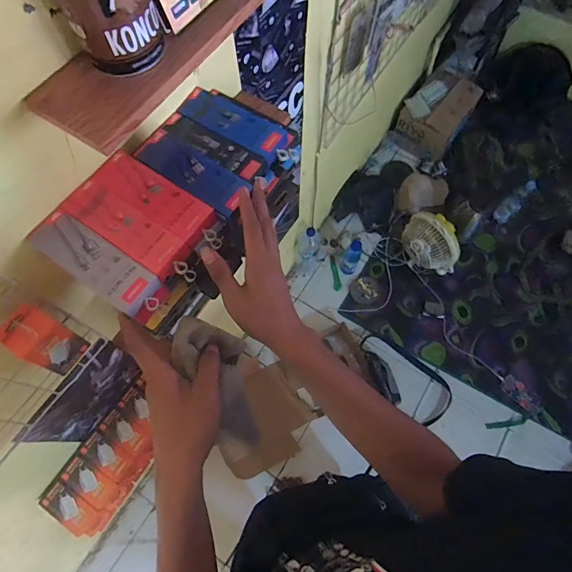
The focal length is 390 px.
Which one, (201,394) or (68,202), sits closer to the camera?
(201,394)

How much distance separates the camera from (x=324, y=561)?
39.5 centimetres

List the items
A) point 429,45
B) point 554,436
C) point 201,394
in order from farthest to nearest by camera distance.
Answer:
1. point 429,45
2. point 554,436
3. point 201,394

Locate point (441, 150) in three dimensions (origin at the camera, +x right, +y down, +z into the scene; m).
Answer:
(0.765, -0.666, 1.939)

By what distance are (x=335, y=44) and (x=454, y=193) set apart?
4.019ft

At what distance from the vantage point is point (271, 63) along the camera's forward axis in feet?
2.286

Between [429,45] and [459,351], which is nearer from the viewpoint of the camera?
[459,351]

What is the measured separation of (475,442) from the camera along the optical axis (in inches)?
56.30

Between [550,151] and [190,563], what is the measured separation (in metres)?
2.625

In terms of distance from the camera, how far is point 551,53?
2.216m

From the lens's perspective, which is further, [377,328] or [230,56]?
[377,328]

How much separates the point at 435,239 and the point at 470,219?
10.62 inches

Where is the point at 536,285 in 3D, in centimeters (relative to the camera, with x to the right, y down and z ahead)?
(108.5, -0.4, 172.0)

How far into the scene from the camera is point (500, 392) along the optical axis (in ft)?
4.911

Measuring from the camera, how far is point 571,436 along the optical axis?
1.453 m

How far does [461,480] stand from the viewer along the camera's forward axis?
401 mm

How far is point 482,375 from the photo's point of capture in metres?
1.521

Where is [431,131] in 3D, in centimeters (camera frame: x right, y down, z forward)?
(71.0, -75.6, 192.3)

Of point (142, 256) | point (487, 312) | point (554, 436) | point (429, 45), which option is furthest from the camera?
point (429, 45)

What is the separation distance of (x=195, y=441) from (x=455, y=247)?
1.392m

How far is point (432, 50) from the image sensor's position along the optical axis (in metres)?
1.941

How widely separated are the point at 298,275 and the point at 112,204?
4.084 feet

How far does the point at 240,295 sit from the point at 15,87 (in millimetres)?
281
